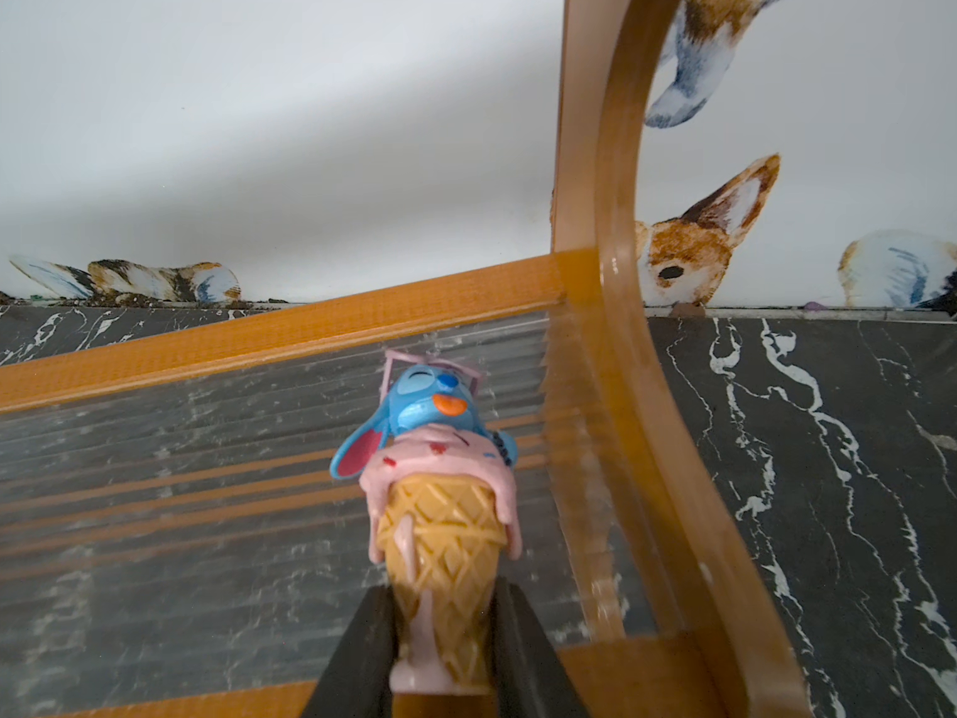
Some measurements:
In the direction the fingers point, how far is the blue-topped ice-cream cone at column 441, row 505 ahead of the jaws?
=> 0.7 centimetres
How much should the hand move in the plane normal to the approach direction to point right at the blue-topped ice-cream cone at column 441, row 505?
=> left by 0.2 centimetres / up by 2.1 centimetres
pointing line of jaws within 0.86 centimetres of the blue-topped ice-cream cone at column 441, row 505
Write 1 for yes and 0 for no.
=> 0
